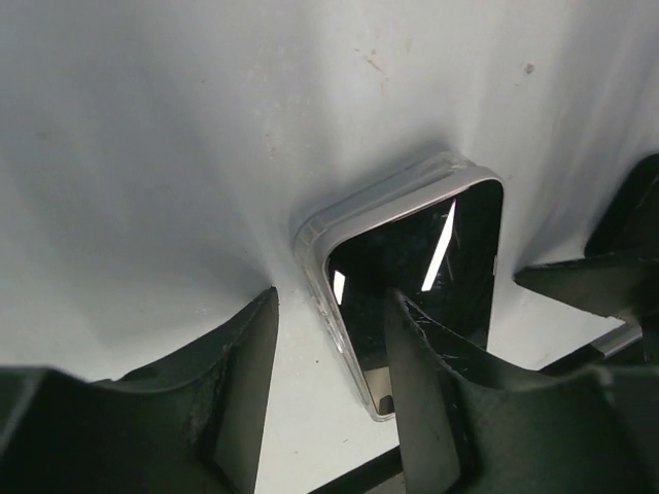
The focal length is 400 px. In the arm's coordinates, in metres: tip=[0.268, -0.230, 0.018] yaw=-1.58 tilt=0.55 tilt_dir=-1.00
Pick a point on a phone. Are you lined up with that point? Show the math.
Phone: at (417, 234)
Spot straight below the gripper: (328, 297)
Offset right in the image ≈ 0.033 m
Offset up in the image ≈ 0.021 m
Image right, in the arm's axes = (cos(yaw), sin(yaw)) = (cos(-1.58), sin(-1.58)) = (-0.009, -1.000)
Image up, in the arm's axes = (-sin(yaw), cos(yaw)) = (1.000, -0.009)
Move = offset right * image right + offset up * image up = 0.033 * (-0.009, -1.000) + 0.021 * (1.000, -0.009) = (0.021, -0.033) m
New position = tip + move = (0.268, -0.230) + (0.021, -0.033) = (0.289, -0.263) m
Distance to move = sqrt(0.021^2 + (-0.033)^2) = 0.039 m
Lined up (within 0.02 m)? 0.039 >= 0.02, so no
